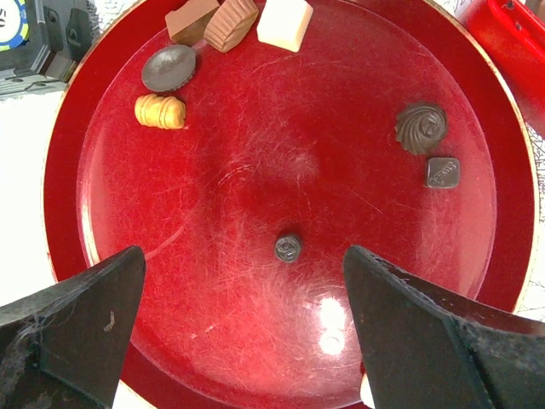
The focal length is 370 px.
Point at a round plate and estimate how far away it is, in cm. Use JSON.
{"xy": [285, 162], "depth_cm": 23.7}
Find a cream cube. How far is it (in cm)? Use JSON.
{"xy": [285, 17], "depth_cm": 21.2}
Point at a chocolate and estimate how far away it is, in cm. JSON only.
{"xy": [235, 16], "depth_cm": 21.3}
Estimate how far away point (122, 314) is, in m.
0.12
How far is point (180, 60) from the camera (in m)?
0.23
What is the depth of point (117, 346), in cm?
11.7
